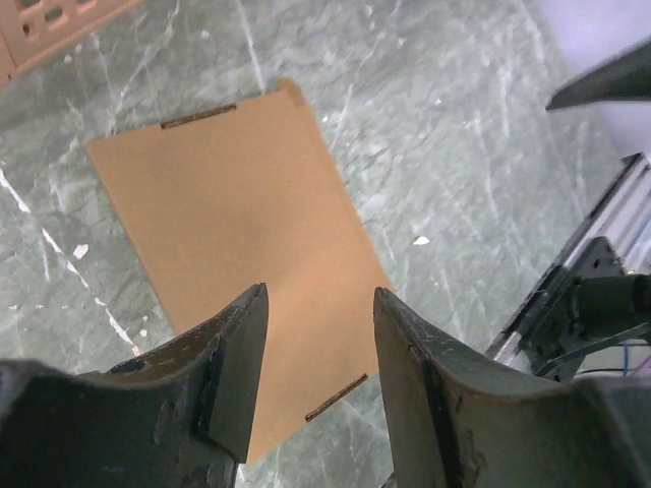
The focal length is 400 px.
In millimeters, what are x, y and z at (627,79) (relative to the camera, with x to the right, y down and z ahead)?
(133, -73, 173)

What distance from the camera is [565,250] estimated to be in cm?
44.0

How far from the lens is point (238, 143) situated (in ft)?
0.919

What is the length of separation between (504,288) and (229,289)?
269 millimetres

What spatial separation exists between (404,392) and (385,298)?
1.52 inches

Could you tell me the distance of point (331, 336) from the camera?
0.290 m

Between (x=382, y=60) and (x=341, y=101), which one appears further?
(x=382, y=60)

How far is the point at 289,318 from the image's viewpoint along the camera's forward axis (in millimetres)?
278

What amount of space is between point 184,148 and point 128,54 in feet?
0.242

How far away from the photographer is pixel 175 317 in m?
0.240

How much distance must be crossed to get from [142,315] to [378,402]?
18.1cm

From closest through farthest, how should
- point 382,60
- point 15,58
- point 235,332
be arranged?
point 235,332 < point 15,58 < point 382,60

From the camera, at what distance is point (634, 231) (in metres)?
0.512

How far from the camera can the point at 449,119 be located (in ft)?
1.286

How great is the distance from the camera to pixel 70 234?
23.0cm

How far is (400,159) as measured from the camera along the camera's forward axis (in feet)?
1.161

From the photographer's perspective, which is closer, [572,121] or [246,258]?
[246,258]

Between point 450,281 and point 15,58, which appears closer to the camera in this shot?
point 15,58

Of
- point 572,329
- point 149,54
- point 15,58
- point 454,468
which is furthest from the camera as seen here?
point 572,329

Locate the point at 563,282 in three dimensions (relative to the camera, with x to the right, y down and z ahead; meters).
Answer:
(0.254, 0.038, 0.420)

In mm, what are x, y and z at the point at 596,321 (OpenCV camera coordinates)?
(269, 74, 389)

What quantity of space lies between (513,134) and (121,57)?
0.384m

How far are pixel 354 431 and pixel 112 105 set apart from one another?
0.278 metres
